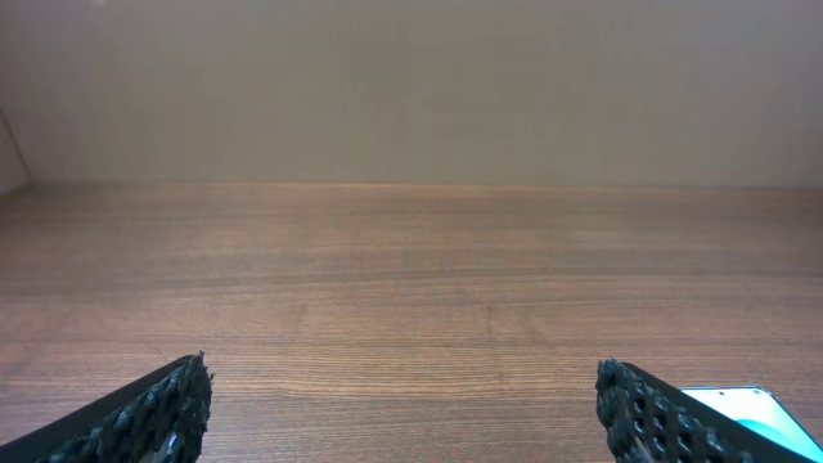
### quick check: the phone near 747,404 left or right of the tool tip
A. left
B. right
B.

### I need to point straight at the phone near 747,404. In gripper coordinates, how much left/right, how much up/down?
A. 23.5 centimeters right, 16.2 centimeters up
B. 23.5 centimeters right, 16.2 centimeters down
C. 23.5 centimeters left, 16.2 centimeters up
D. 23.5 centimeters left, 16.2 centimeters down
B.

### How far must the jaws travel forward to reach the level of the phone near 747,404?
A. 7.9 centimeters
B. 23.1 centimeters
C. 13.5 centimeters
C.

